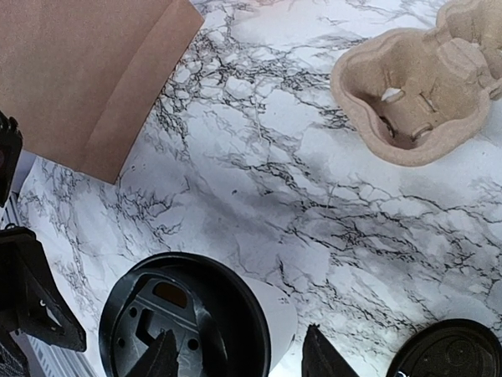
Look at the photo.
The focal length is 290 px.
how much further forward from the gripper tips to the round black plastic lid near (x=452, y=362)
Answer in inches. 0.5
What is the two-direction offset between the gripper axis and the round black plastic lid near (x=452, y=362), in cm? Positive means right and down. 15.0, 7.5
